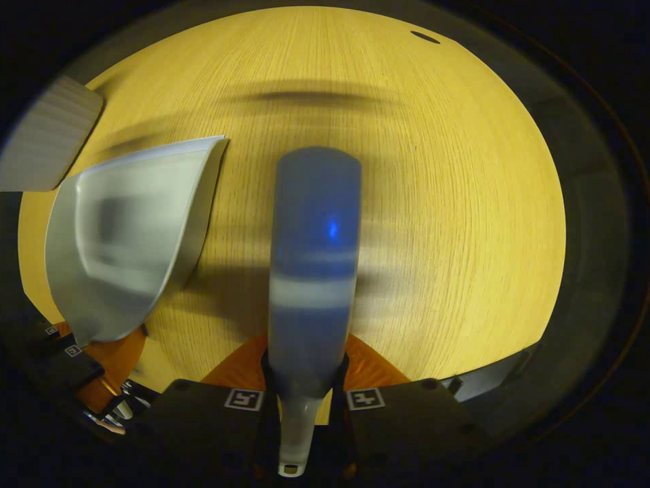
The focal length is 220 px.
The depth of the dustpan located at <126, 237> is 4.8 inches.
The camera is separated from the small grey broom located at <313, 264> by 3.1 inches.
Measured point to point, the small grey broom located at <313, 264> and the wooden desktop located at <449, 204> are 4.5 inches apart.
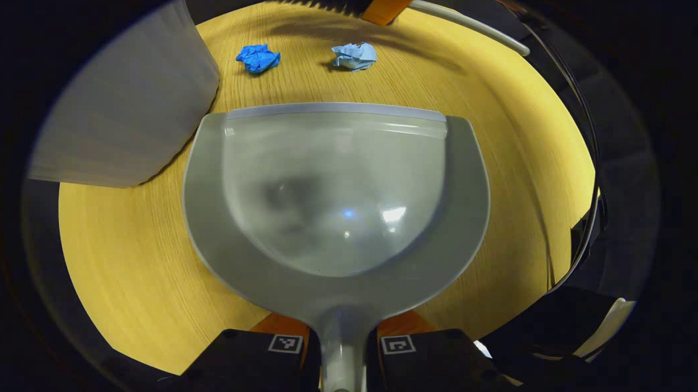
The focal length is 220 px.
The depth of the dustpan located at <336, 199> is 5.7 inches.
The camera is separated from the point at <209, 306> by 5.0 inches.
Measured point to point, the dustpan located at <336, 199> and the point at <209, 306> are 5.9 inches apart.
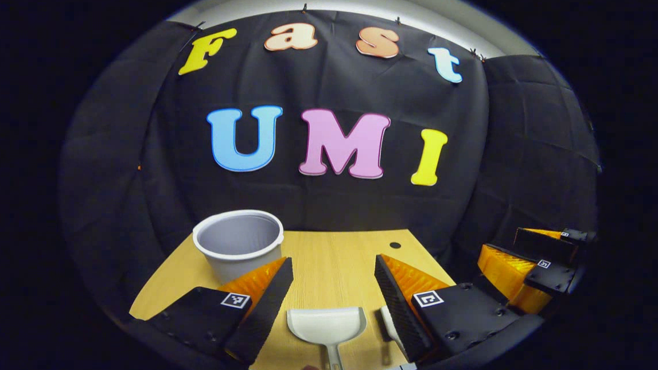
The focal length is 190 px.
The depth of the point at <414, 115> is 21.0 inches.
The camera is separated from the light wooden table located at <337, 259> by 21.4 inches.
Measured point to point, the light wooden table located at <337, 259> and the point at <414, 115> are 23.8 inches apart.
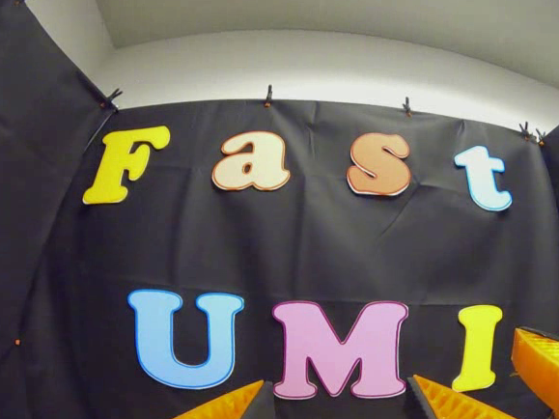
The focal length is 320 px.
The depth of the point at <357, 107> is 43.1 inches.
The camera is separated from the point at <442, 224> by 34.4 inches.
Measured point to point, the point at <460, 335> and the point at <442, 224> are 15.8 inches apart.
